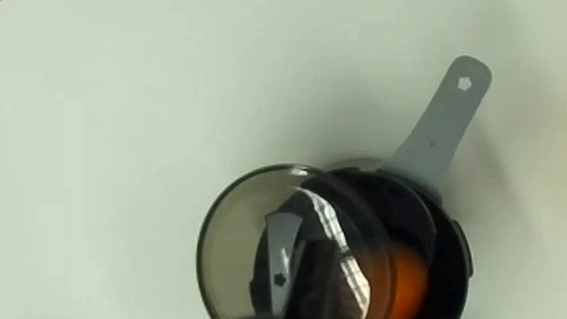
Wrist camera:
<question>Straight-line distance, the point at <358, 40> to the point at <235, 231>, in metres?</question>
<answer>Around 0.139 m.</answer>
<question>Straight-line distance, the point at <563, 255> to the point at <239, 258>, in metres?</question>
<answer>Around 0.203 m.</answer>
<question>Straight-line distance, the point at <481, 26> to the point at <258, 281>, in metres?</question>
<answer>Around 0.201 m.</answer>
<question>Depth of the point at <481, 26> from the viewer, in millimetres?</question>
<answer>Around 468 mm.</answer>
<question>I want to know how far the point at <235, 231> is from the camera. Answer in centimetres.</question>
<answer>Around 43.2 cm.</answer>
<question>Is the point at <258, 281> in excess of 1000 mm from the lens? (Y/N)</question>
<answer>N.</answer>
